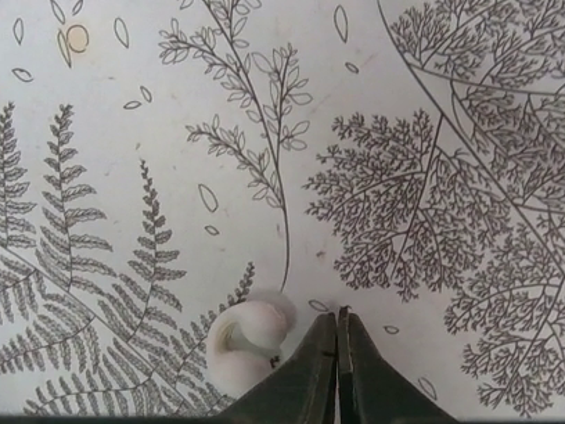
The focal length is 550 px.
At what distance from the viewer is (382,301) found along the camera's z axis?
0.478 feet

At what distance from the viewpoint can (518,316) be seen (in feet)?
0.443

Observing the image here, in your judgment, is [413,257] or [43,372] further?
[43,372]

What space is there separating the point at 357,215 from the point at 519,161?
0.044 metres

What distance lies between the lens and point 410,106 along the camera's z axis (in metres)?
0.139

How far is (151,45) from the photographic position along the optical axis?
6.24 inches

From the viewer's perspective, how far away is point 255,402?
0.086 m

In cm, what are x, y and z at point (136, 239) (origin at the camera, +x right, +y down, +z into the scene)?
(-4.3, 0.8, 16.7)

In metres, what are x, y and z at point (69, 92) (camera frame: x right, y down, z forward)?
(-0.061, -0.034, 0.168)

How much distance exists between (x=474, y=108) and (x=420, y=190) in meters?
0.024

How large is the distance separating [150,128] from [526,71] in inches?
4.03

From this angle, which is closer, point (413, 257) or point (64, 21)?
point (413, 257)

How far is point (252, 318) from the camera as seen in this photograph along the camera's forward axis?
0.153 meters

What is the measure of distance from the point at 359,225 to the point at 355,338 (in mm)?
34

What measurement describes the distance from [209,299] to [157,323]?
0.019 meters

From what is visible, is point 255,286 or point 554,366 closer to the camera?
point 554,366

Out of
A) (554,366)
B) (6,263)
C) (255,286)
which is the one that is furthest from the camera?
(6,263)

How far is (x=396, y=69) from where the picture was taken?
0.456ft

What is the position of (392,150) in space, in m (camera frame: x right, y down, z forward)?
(0.029, -0.016, 0.141)

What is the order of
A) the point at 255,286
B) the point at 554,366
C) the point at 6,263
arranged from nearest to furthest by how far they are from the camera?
the point at 554,366 → the point at 255,286 → the point at 6,263

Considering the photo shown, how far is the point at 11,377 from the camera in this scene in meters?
0.187

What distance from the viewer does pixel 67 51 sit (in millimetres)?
167
